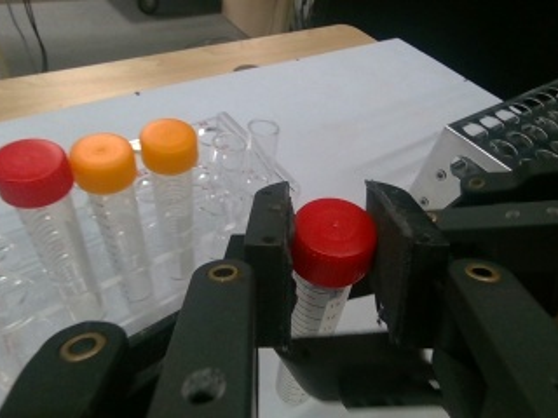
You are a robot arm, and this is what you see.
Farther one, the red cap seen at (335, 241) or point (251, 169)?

point (251, 169)

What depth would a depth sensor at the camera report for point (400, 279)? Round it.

roughly 8cm

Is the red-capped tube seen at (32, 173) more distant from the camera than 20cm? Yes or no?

no

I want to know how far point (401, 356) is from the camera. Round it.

roughly 8cm

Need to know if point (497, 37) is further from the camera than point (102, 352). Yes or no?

yes

